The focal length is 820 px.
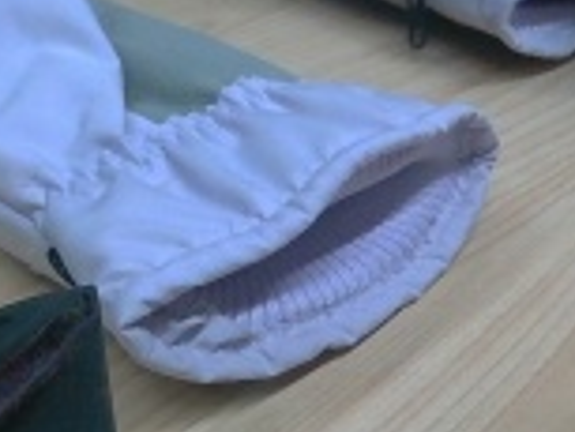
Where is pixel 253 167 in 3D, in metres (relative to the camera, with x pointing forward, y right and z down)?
(0.194, -0.007, -0.011)

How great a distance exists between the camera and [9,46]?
23.5 centimetres

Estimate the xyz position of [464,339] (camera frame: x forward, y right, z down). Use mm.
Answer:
(190, 42, 30)

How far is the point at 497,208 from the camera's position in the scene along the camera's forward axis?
0.786 feet

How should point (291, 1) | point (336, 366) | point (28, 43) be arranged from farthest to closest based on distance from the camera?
point (291, 1) > point (28, 43) > point (336, 366)

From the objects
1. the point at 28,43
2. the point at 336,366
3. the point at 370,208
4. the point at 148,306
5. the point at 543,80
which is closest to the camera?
the point at 148,306

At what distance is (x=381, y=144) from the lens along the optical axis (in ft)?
0.617

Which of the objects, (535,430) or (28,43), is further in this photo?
(28,43)

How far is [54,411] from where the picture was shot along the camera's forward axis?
80 mm

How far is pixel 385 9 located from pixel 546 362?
9.13 inches

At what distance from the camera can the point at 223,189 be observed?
0.189 m

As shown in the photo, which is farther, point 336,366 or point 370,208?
point 370,208

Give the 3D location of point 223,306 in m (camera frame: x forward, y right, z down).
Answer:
(0.178, -0.013, 0.019)

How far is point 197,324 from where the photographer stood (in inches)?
6.77

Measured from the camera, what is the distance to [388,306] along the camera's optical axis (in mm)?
196

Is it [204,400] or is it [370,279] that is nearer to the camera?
[204,400]

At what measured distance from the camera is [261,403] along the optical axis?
174 millimetres

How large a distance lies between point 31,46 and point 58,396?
0.171 meters

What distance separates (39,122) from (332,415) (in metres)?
0.103

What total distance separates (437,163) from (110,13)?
0.131 m

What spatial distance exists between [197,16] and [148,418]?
0.232 m

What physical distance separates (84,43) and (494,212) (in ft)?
0.401

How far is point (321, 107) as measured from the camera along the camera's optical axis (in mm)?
210
